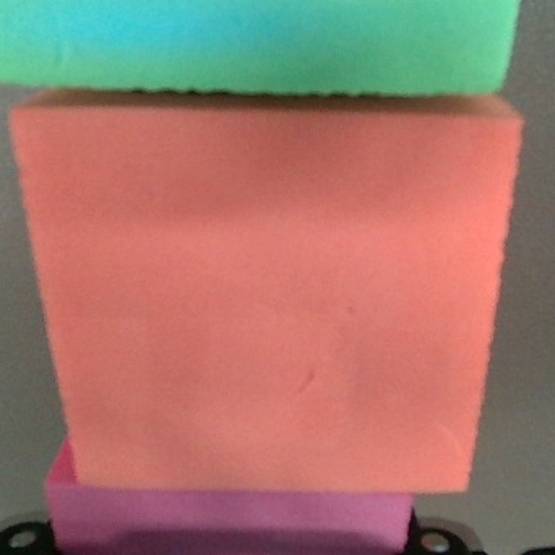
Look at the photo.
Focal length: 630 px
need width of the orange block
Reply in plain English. About 5.7cm.
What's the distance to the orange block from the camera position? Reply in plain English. Looks like 7.7cm.
